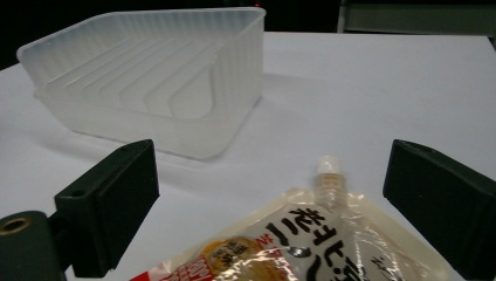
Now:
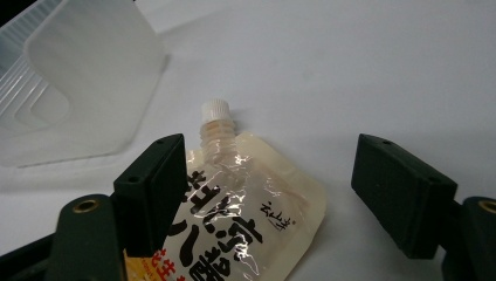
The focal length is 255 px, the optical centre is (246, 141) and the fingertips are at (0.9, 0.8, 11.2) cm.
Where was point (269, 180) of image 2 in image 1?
[379, 239]
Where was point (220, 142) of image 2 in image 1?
[336, 192]
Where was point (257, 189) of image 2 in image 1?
[367, 243]
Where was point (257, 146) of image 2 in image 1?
[369, 208]
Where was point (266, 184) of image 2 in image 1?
[377, 241]
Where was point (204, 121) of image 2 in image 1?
[323, 170]
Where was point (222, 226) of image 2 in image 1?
[338, 264]
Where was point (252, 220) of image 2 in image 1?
[362, 268]
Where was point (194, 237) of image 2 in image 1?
[317, 265]
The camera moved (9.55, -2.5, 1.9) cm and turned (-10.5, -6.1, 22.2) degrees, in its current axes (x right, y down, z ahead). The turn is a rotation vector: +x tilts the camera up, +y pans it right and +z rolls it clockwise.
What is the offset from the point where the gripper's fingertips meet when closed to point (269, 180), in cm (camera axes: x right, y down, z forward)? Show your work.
Match in image 1: (379, 239)
Lens distortion: small
Without the rotation = (379, 239) rotated by (10.5, 6.1, -22.2) degrees = (430, 131)
Disparity in x = 430 − 269 = 161 px
Pixels from centre = 430 − 246 = 184 px
Depth = (focal length × move right − pixels from centre × move ahead) / disparity = (255 × 9.55 − 184 × 1.9) / 161 = (2435.25 − 349.6) / 161 = 2085.65 / 161 = 13.0 cm
Right of the camera = (x − centre x) × depth / focal length = (269 − 246) × 13.0 / 255 = 1.2 cm
Down from the camera = (y − centre y) × depth / focal length = (180 − 141) × 13.0 / 255 = 2.0 cm
Offset = (right, down, depth) − fingertips = (1.2, 2.0, 13.0) − (0.9, 0.8, 11.2) = (0.3, 1.2, 1.8) cm
Is that point where the fingertips would close? maybe
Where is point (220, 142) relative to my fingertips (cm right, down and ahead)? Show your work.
Match in image 1: (336, 192)
Lens distortion: small
Without the rotation = (336, 192) rotated by (10.5, 6.1, -22.2) degrees = (371, 103)
Disparity in x = 371 − 220 = 151 px
Pixels from centre = 371 − 246 = 125 px
Depth = (focal length × move right − pixels from centre × move ahead) / disparity = (255 × 9.55 − 125 × 1.9) / 151 = (2435.25 − 237.5) / 151 = 2197.75 / 151 = 14.6 cm
Right of the camera = (x − centre x) × depth / focal length = (220 − 246) × 14.6 / 255 = -1.5 cm
Down from the camera = (y − centre y) × depth / focal length = (142 − 141) × 14.6 / 255 = 0.1 cm
Offset = (right, down, depth) − fingertips = (-1.5, 0.1, 14.6) − (0.9, 0.8, 11.2) = (-2.4, -0.7, 3.4) cm
Is that point where the fingertips would close? no
